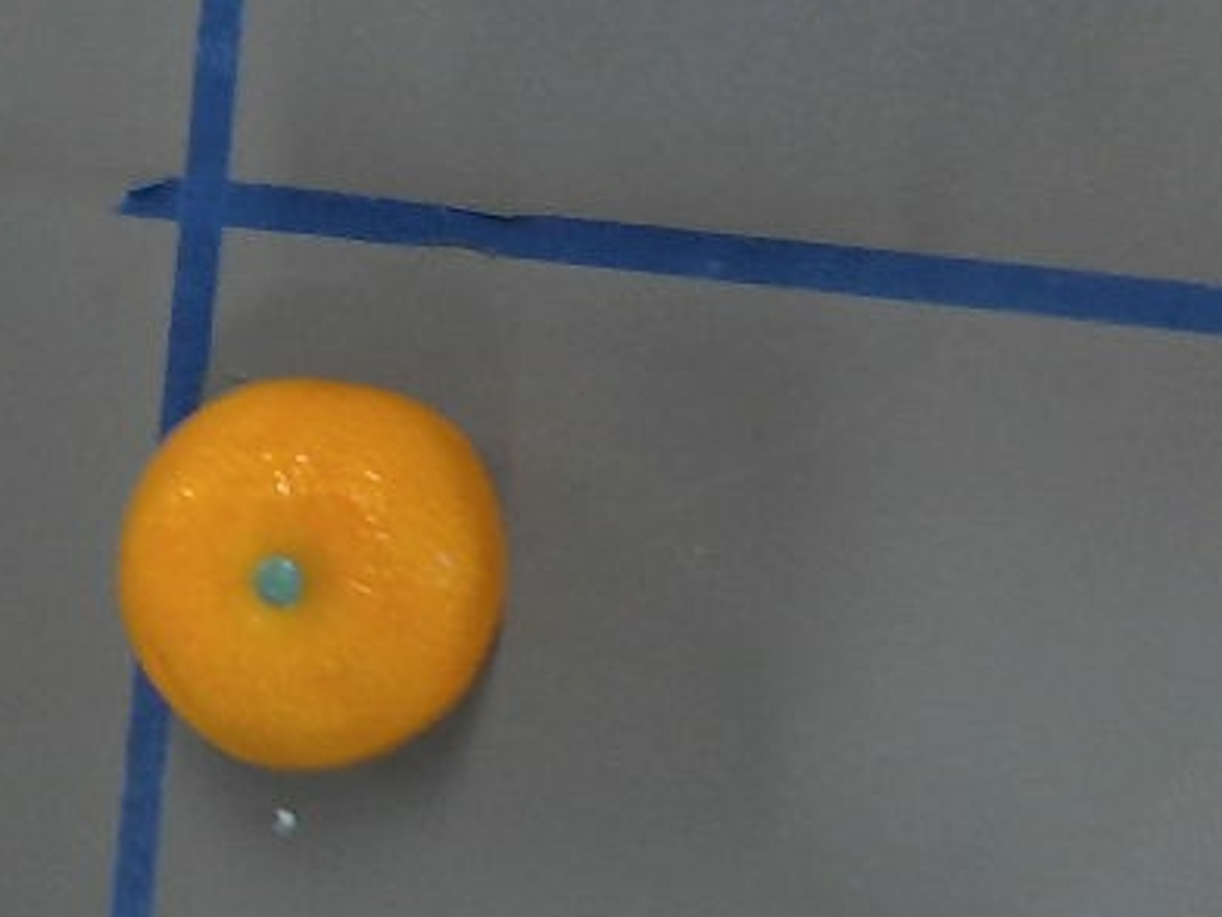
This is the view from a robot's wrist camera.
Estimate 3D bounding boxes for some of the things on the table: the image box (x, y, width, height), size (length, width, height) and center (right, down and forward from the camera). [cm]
- orange fruit: [118, 377, 387, 393]; [7.0, 6.8, 5.6]; [-5.4, 2.0, 28.6] cm

